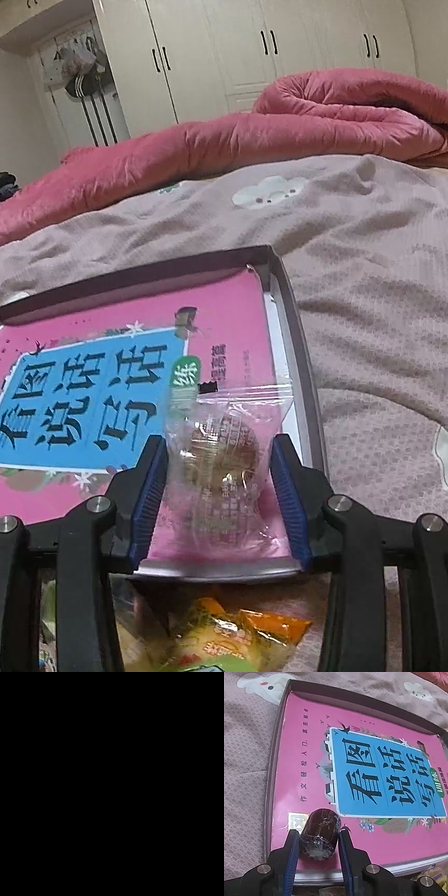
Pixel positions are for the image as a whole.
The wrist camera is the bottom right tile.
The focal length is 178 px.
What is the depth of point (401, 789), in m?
0.197
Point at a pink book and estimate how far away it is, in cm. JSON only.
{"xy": [312, 753], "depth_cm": 18.4}
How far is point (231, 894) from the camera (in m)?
0.063
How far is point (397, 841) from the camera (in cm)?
16.2
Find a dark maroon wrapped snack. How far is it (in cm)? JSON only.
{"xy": [320, 832], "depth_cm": 11.1}
